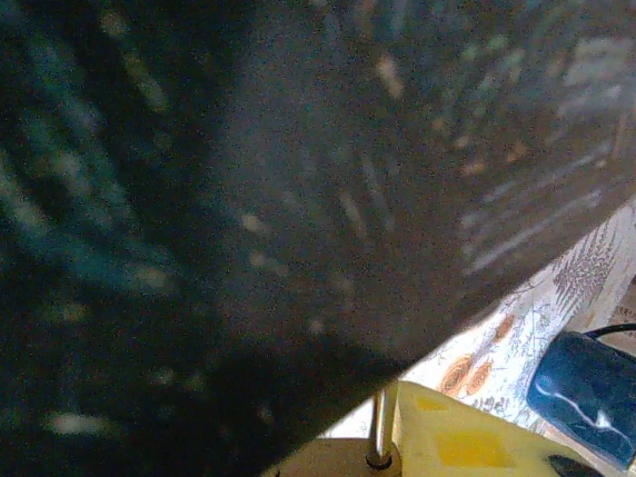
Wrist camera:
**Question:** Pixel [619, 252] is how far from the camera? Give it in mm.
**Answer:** Approximately 423 mm

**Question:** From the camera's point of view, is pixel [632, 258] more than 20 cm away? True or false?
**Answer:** True

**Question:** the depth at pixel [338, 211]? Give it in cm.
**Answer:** Approximately 4.6 cm

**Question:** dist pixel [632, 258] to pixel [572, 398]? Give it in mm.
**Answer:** Approximately 211 mm

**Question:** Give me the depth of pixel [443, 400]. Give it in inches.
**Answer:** Approximately 3.1 in

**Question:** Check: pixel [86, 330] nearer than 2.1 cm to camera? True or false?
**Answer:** False

